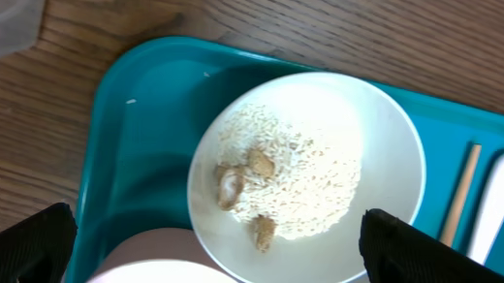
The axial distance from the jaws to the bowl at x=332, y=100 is 9.6cm.
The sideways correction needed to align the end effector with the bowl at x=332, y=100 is 6.7cm right.
